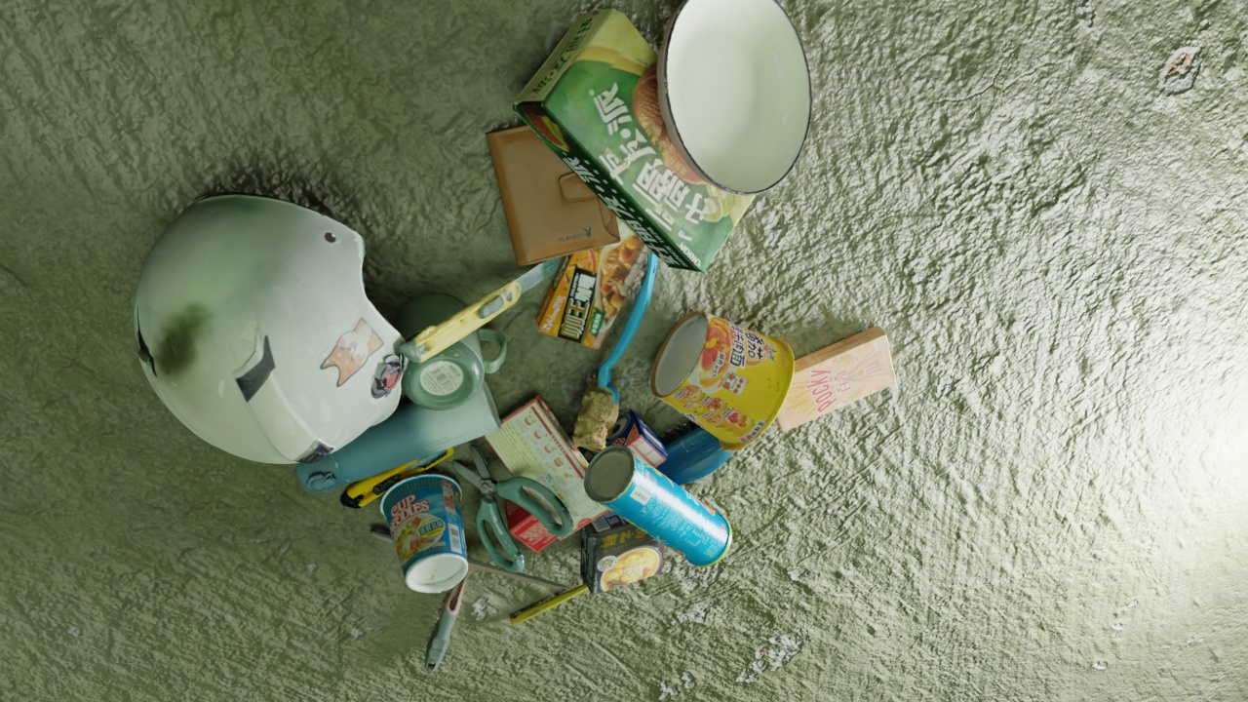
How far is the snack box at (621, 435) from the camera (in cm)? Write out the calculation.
Opposite edges: (516, 537), (651, 428)
True span ~ 21.0 cm
Apparent span = sqrt((651 - 516)**2 + (537 - 428)**2) = 174 px
Focal length ~ 890 px
Distance from the camera = focal length * true span / apparent span = 890 * 21.0 / 174 = 107.4 cm
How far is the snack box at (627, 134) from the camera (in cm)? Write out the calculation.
Opposite edges: (554, 48), (734, 227)
True span ~ 23.7 cm
Apparent span = sqrt((734 - 554)**2 + (227 - 48)**2) = 254 px
Distance from the camera = focal length * true span / apparent span = 890 * 23.7 / 254 = 83.0 cm
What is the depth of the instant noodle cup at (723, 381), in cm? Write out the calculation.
Opposite edges: (655, 358), (782, 405)
True span ~ 15.1 cm
Apparent span = sqrt((782 - 655)**2 + (405 - 358)**2) = 135 px
Distance from the camera = focal length * true span / apparent span = 890 * 15.1 / 135 = 99.5 cm
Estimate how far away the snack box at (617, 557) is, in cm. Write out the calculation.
Opposite edges: (581, 552), (663, 552)
True span ~ 10.4 cm
Apparent span = 663 - 581 = 82 px
Distance from the camera = focal length * true span / apparent span = 890 * 10.4 / 82 = 112.9 cm
